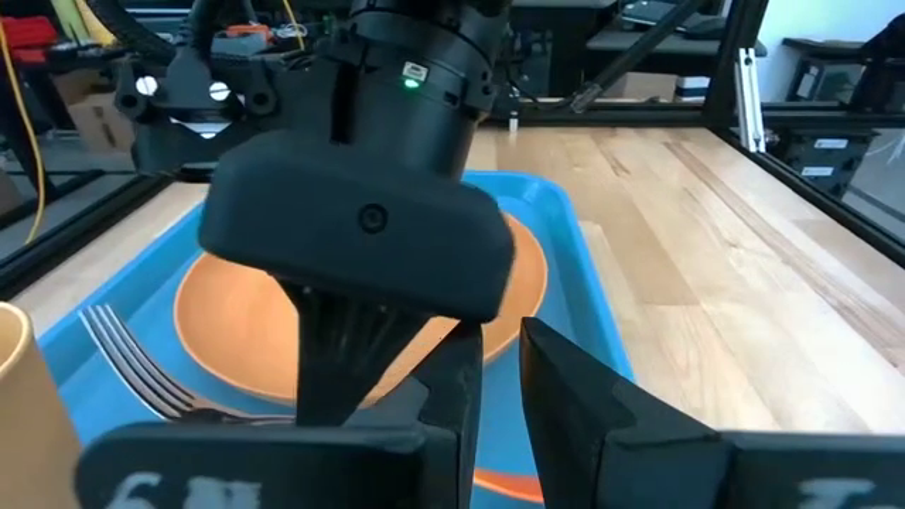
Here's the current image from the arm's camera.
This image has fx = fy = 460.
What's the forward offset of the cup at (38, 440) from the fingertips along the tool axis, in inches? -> 1.2 in
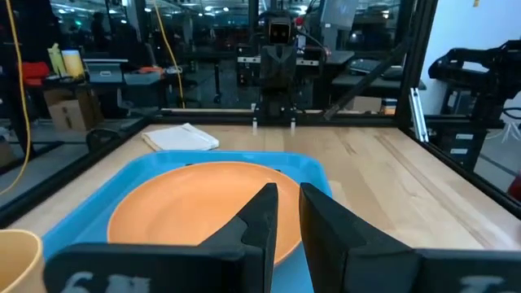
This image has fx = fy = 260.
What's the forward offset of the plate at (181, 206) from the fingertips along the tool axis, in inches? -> 9.6 in
